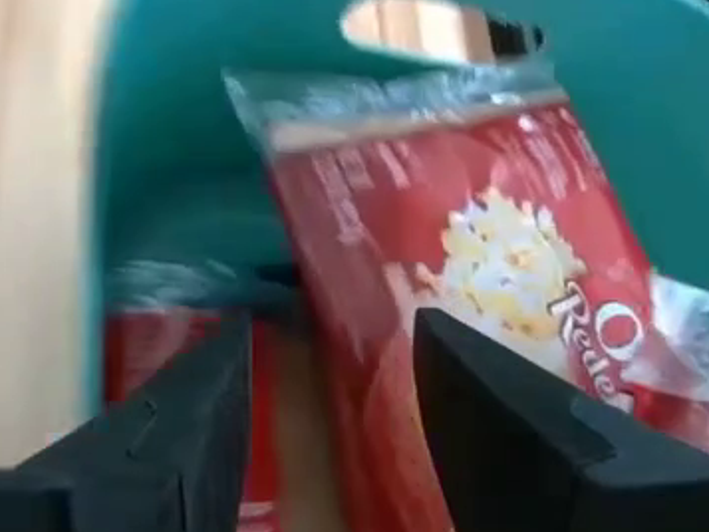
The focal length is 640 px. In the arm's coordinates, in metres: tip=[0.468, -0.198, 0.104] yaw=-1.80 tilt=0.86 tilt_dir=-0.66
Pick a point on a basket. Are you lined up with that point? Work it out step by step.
Basket: at (185, 80)
Spot straight below the gripper: (164, 401)
Gap right in the picture: about -0.021 m (measured parallel to the ground, though from here the point appears right of the landing spot)
Gap up in the picture: about 0.064 m
Picture right, in the arm's axes = (cos(yaw), sin(yaw)) = (cos(-1.80), sin(-1.80)) = (-0.227, -0.974)
Picture up, in the arm's axes = (-sin(yaw), cos(yaw)) = (0.974, -0.227)
Move = gap right * picture right + gap up * picture up = -0.021 * (-0.227, -0.974) + 0.064 * (0.974, -0.227) = (0.067, 0.006) m
New position = tip + move = (0.468, -0.198) + (0.067, 0.006) = (0.535, -0.192) m
Distance to move = sqrt(0.067^2 + 0.006^2) = 0.067 m
Lined up (within 0.02 m)? 0.067 >= 0.02, so no
